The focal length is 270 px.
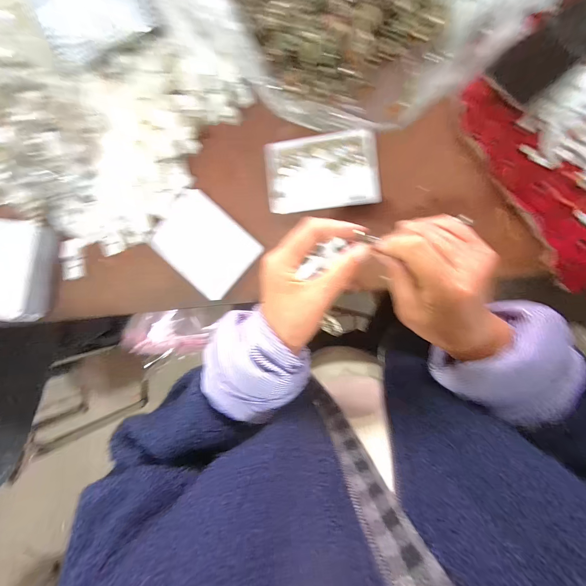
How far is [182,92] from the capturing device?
361mm

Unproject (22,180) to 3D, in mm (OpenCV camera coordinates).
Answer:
(-346, -144, 344)

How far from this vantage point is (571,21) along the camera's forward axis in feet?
1.164

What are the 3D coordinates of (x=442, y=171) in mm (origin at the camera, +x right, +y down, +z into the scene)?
(188, -152, 338)

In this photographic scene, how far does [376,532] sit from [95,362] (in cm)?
143.0

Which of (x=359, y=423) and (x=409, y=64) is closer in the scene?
(x=359, y=423)

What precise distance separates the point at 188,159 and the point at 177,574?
418 millimetres

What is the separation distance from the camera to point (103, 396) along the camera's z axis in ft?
4.243

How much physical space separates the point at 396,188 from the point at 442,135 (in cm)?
8.3

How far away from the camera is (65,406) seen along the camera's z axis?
113.4 centimetres

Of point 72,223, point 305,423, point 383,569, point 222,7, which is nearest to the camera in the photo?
point 383,569

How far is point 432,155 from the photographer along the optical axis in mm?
340

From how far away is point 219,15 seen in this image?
0.317 metres

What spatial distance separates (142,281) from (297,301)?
31.1 cm

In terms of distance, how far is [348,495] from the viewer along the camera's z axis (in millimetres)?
206

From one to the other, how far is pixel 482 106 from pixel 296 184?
24.2 cm

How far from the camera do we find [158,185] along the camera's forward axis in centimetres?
36.7

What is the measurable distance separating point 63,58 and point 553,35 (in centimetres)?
64.4

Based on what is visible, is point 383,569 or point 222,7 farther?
point 222,7

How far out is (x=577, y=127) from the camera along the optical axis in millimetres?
313

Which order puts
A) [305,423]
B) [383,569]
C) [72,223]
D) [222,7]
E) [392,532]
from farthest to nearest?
[72,223] > [222,7] > [305,423] > [392,532] > [383,569]

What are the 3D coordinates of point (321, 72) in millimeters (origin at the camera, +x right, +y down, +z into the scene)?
(36, -278, 338)

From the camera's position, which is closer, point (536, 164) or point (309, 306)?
point (309, 306)
